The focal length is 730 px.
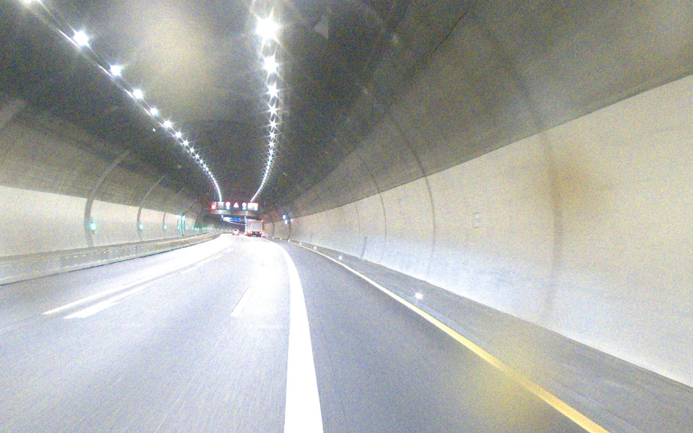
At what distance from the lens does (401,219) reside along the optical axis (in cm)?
2777

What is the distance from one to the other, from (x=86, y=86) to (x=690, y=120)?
27.2m

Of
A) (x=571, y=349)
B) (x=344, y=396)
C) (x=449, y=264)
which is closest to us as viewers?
(x=344, y=396)

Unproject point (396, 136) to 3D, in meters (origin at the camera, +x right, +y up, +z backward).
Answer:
(1.54, 2.35, -22.64)

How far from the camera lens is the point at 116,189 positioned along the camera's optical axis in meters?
52.6

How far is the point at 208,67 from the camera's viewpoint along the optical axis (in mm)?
31189

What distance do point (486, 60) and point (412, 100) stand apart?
5.95 m

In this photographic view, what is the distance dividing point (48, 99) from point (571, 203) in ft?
78.4

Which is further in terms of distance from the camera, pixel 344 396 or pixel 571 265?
pixel 571 265

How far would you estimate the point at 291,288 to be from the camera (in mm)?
19007

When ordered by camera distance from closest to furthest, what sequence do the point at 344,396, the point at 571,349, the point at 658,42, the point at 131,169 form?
the point at 344,396
the point at 658,42
the point at 571,349
the point at 131,169

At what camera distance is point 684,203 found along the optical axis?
317 inches

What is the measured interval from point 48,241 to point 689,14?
36.3 m

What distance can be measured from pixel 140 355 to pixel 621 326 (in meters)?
5.93

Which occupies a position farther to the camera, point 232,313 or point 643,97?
point 232,313

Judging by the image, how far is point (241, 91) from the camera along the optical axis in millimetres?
35661

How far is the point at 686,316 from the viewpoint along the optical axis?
783cm

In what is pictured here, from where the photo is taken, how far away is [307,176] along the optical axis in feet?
190

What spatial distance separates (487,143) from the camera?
1475 cm

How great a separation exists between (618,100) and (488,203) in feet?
22.7

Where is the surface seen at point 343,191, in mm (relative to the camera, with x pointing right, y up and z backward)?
(-187, 1442, -44635)

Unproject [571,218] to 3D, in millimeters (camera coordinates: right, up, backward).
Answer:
(3433, -24, -11297)

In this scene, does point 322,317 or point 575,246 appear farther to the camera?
point 322,317
